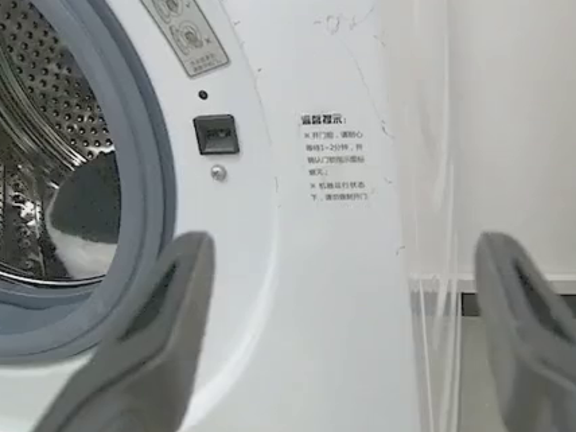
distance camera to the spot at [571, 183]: 33.1 inches
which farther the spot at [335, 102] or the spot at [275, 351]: the spot at [275, 351]
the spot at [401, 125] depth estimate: 13.3 inches
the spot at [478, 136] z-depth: 33.4 inches
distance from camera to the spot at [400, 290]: 14.1 inches
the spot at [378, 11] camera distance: 11.6 inches
